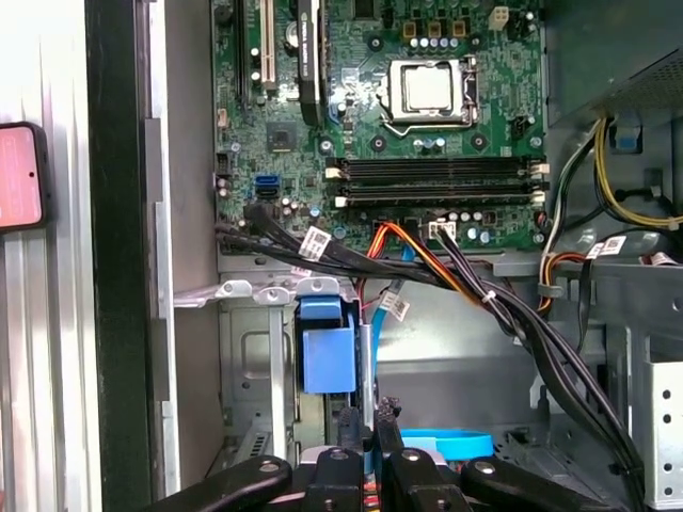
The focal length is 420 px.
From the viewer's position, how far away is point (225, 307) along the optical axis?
326 mm

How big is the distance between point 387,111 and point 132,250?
0.220m

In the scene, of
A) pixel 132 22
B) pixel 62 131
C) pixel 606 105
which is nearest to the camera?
pixel 132 22

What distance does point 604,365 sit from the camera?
32.3 cm

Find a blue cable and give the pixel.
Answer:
(379, 324)

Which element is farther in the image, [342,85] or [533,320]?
[342,85]

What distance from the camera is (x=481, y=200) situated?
29.8 centimetres

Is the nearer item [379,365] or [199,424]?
[199,424]

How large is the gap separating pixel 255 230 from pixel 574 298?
0.225 meters

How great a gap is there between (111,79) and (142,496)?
154 mm

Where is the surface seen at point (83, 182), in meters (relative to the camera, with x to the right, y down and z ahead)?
(-0.200, -0.060, 0.324)

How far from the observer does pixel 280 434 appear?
0.578 ft

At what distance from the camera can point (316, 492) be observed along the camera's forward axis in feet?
0.305

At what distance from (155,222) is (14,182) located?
0.768ft

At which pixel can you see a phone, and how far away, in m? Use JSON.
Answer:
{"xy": [19, 176], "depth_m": 0.311}

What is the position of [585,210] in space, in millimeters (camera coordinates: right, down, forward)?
(190, -39, 326)

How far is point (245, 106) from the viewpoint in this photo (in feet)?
1.009

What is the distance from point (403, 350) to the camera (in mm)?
333

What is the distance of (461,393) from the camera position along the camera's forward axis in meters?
0.334
